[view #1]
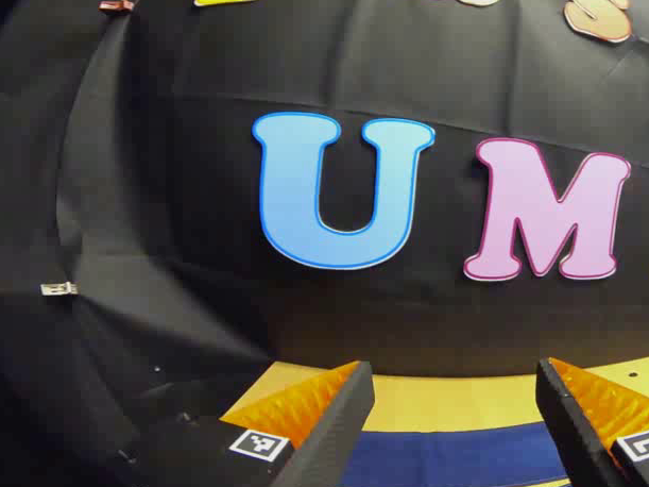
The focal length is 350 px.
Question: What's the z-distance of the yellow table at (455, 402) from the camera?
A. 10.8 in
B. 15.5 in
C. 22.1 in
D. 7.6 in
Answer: C

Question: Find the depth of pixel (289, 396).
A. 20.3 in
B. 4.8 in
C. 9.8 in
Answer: B

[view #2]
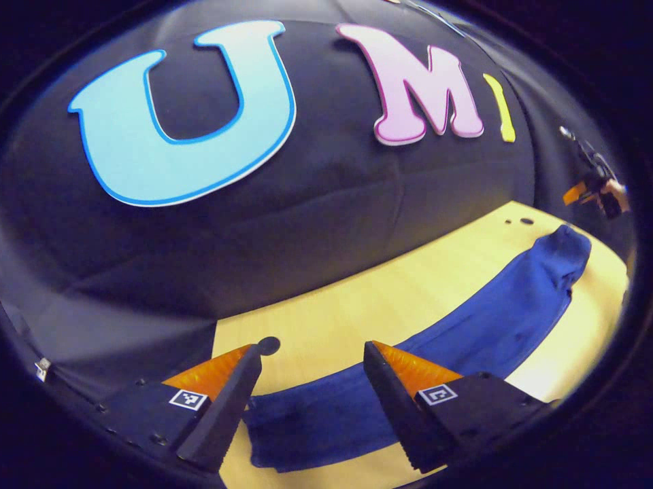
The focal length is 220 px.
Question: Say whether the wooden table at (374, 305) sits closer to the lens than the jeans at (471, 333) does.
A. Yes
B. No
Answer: B

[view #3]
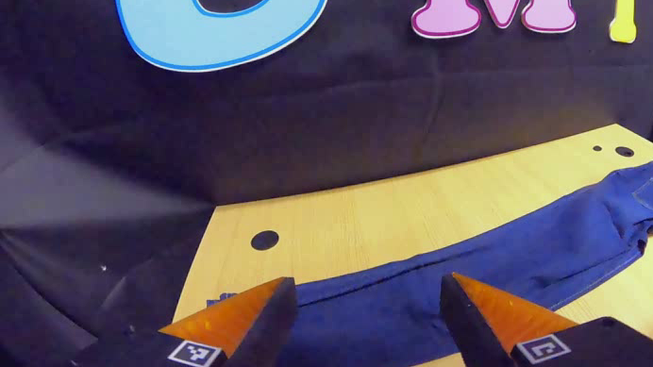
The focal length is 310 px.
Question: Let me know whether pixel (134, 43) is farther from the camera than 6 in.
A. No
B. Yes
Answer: B

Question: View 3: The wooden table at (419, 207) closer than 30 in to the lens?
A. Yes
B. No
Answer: A

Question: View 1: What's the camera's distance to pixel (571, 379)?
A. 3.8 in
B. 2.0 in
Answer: A

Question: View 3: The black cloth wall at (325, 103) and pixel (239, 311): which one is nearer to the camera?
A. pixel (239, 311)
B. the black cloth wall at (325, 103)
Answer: A

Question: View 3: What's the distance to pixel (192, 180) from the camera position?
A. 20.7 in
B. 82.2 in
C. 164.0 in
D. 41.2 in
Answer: A

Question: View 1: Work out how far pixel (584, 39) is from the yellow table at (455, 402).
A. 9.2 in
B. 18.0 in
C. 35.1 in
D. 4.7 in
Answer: C

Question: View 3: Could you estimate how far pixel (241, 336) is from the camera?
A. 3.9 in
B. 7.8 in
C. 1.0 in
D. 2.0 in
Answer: A

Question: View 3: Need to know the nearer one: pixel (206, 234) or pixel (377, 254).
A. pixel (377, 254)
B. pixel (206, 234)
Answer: A

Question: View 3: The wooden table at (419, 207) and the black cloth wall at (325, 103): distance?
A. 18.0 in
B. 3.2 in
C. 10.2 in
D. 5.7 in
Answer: C

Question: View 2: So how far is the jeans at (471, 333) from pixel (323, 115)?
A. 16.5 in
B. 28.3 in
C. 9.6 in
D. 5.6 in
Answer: A

